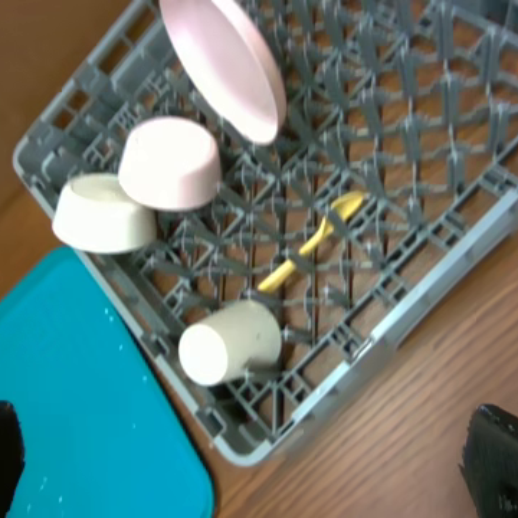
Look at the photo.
**Question:** Would moving the gripper 70 cm in its pointing direction leave it still before the yellow spoon?
**Answer:** No.

**Question:** Report the depth value at the small white cup at column 228, row 344.
**Answer:** 42.4 cm.

**Question:** Should the jaws be shifted right to match up with the yellow spoon?
**Answer:** Yes.

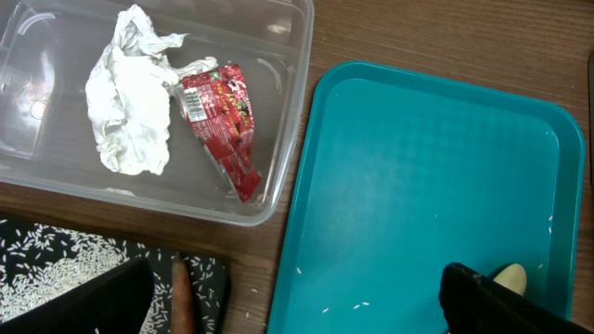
**Question:** Would moving the gripper 49 cm in its pointing direction leave it still before the red wrapper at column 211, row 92?
**Answer:** No.

**Question:** Should the jaws be shifted right to match up with the red wrapper?
**Answer:** No.

